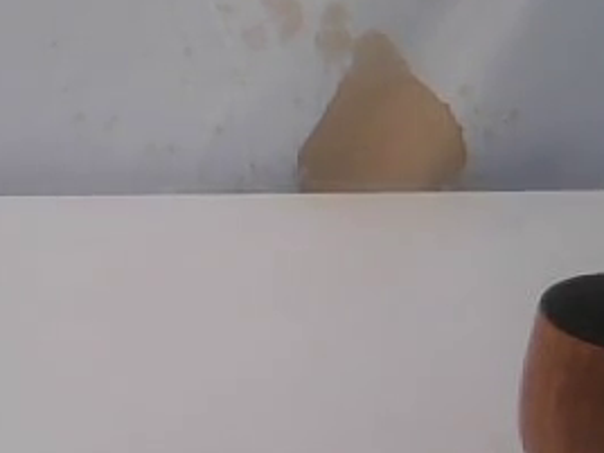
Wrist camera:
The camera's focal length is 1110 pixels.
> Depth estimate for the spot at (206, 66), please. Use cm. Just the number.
75.1
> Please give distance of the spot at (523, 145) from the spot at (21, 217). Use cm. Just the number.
34.1
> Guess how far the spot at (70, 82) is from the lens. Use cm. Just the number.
75.0
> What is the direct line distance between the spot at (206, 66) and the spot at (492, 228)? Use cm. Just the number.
22.4
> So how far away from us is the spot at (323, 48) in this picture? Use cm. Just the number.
74.9
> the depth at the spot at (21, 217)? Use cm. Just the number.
69.2
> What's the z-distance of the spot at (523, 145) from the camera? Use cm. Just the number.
77.2
